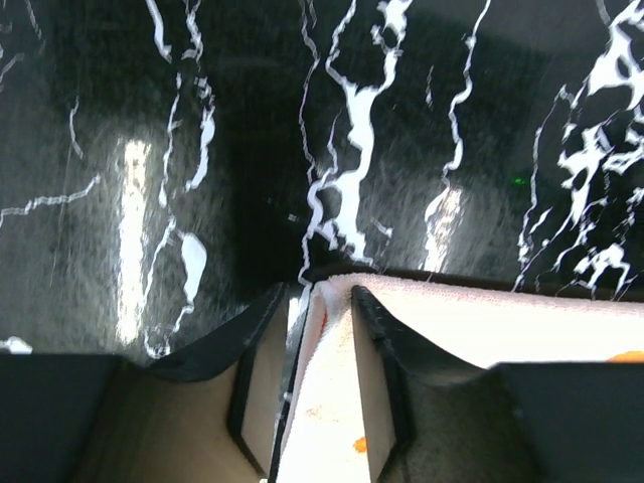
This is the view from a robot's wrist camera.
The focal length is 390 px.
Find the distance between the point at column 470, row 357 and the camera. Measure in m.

0.176 m

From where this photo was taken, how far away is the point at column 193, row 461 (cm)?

6.0 cm

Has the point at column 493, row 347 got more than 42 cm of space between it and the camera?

no

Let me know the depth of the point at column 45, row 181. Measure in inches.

4.8 in

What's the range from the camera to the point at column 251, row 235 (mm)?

142 mm

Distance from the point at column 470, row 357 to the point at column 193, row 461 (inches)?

5.7 in

